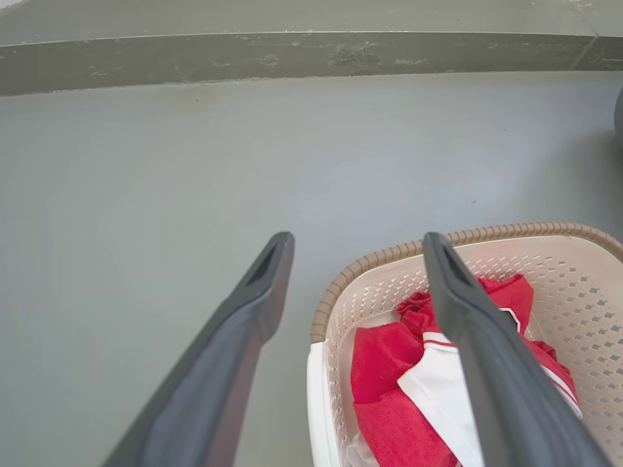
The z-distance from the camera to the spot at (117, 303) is 37cm.
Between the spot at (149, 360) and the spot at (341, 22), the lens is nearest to the spot at (149, 360).
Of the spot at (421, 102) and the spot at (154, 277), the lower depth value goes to the spot at (154, 277).
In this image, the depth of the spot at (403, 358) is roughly 29cm.
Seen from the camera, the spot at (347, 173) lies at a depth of 44cm.
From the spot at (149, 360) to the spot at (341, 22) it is 50cm.
